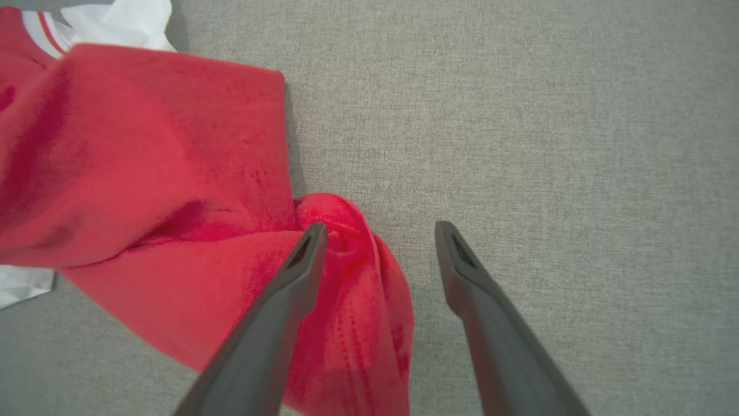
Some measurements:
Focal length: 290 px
Who is nearer to the camera, the garment located at 144,161 or the point at 665,238?
a. the garment located at 144,161
b. the point at 665,238
a.
Camera-to-point at 117,161 range?
a. 6.4cm
b. 9.7cm
b.
How far is the point at 312,289 from me, looking through this camera?
a. 8.5cm
b. 5.4cm
c. 2.2cm
d. 3.4cm
a.
What's the distance to the point at 116,149 from the camera position?
a. 9.6cm
b. 5.4cm
a.
Please tell me whether the point at 455,69 or the point at 277,173 is farther from the camera.
a. the point at 455,69
b. the point at 277,173
a.
From the camera, how far is the point at 311,201?
a. 3.2cm
b. 6.5cm
c. 13.1cm
c.
Can you estimate how far the point at 116,149 is from the garment located at 144,161? (in centimeters)
1.0cm
